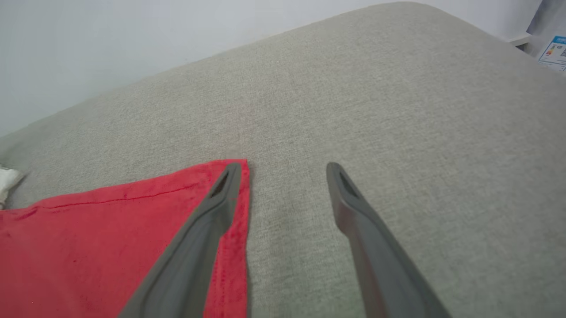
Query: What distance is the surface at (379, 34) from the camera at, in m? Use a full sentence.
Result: The camera's distance to the surface at (379, 34) comes out to 0.266 m.
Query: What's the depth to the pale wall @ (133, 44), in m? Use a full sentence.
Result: The pale wall @ (133, 44) appears at a camera distance of 0.470 m.
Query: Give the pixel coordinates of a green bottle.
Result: This photo doesn't show any green bottle.
